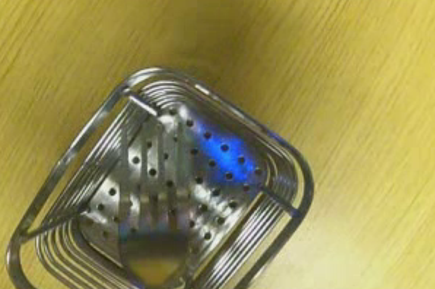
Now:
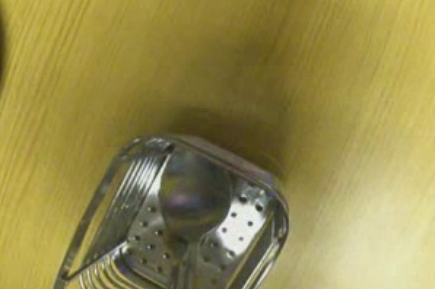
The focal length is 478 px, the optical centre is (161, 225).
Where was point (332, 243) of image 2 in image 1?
[315, 237]
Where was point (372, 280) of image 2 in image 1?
[350, 281]
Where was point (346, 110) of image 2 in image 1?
[349, 95]
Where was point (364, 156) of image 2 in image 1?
[360, 147]
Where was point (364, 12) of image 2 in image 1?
[381, 2]
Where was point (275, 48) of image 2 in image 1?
[284, 22]
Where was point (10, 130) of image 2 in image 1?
out of view
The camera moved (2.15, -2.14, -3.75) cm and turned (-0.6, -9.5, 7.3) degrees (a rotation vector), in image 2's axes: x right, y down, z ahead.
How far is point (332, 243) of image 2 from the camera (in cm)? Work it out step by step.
Same point in image 1: (315, 237)
Lens distortion: too large to triangulate
Estimated depth ≈ 27.3 cm
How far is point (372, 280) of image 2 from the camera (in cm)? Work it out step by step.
Same point in image 1: (350, 281)
Lens distortion: too large to triangulate
Estimated depth ≈ 27.2 cm
